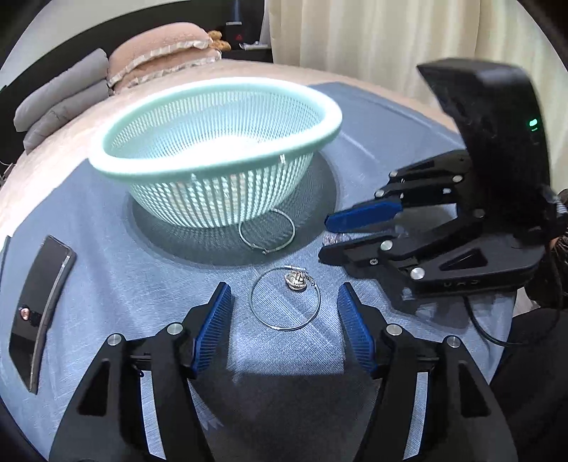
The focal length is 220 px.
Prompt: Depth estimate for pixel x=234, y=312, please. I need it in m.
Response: That's 0.119 m.

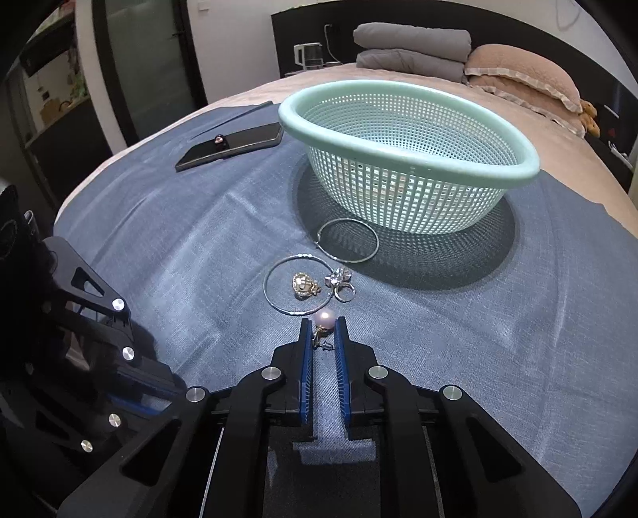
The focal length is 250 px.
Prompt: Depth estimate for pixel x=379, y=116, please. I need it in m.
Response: That's 0.230 m.

